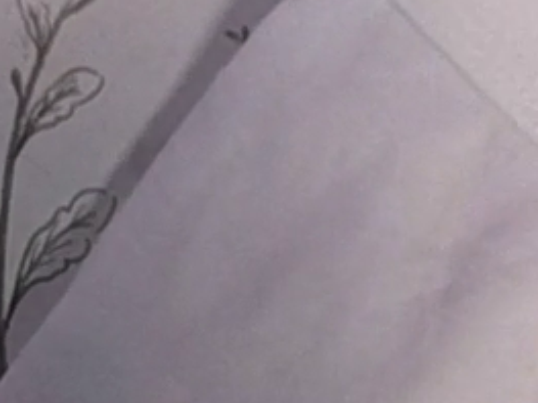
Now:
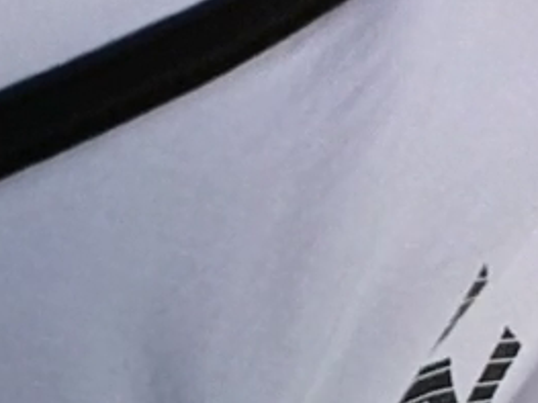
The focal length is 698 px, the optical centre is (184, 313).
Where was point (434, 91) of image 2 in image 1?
out of view
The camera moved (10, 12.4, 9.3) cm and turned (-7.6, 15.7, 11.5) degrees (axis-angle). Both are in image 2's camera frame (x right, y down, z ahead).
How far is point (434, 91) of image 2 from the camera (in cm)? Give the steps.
Same point in image 1: out of view, so can't triangulate
Depth by eye: about 10.4 cm
